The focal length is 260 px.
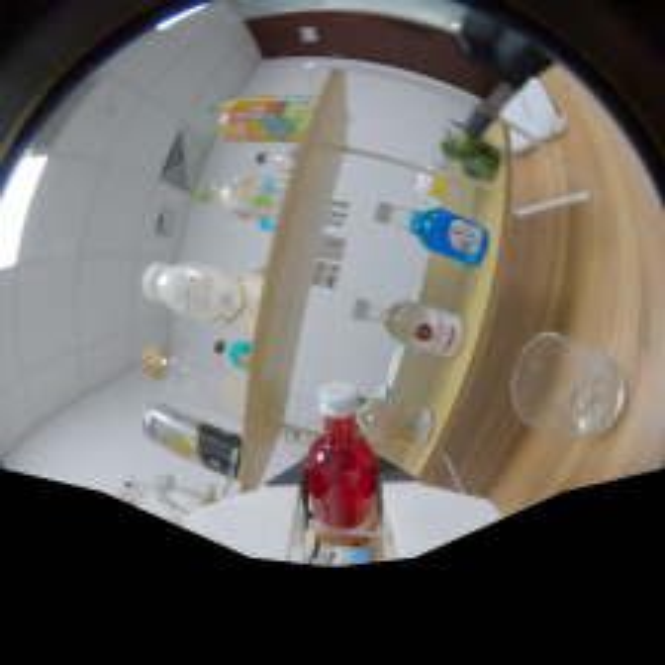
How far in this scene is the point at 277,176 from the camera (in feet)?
6.01

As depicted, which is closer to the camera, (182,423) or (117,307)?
(182,423)

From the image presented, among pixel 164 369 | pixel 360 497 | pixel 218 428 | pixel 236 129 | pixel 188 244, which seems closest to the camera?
pixel 360 497

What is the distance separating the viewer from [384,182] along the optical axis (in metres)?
1.78

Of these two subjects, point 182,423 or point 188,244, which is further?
point 188,244

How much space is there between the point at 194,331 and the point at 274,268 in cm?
232.4

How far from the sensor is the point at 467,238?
0.590 ft

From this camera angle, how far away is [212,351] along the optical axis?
217.7 cm

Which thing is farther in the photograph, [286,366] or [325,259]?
[325,259]

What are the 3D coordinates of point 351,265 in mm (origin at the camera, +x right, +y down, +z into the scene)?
(147, -528, 1944)

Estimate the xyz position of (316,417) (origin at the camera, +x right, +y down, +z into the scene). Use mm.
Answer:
(-124, 622, 1878)

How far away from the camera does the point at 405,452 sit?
0.867 feet

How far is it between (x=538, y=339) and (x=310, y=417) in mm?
1859

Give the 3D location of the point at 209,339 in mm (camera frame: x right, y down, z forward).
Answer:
(-1111, 51, 2157)

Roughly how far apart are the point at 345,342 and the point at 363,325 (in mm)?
201

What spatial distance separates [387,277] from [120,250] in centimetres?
202.6

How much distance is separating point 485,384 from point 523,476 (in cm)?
19.2

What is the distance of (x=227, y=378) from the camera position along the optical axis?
234 millimetres

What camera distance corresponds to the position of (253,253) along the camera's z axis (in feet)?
6.49

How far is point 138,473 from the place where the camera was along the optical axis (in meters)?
0.84

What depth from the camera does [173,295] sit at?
0.20m

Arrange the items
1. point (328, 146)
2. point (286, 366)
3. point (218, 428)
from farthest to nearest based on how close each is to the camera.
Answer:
1. point (286, 366)
2. point (218, 428)
3. point (328, 146)

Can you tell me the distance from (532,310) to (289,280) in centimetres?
33.2
